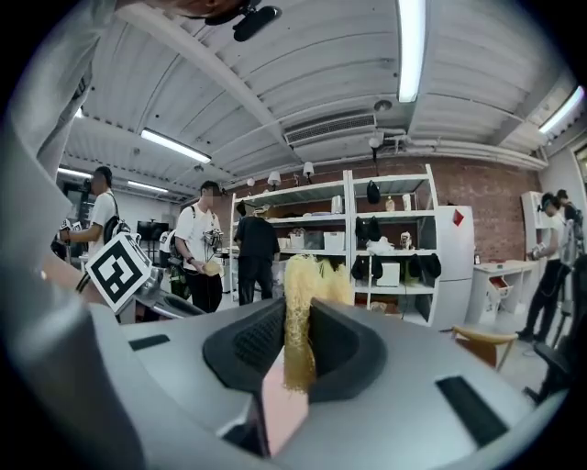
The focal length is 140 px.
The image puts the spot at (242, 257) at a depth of 1.40 m.
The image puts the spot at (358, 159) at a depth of 2.02 m.
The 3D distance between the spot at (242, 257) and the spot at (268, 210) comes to 0.85 m.
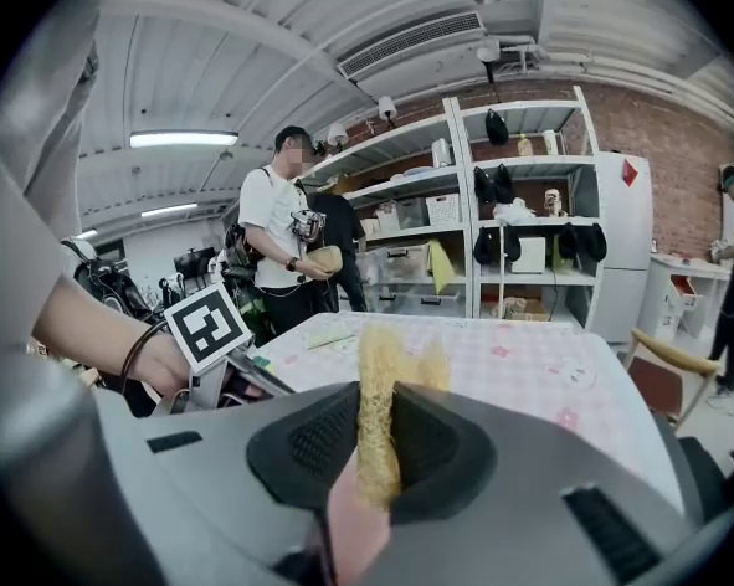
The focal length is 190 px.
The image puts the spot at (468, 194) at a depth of 1.14 m.
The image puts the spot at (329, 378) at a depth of 0.33 m.
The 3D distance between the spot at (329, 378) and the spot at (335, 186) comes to 1.83 m.
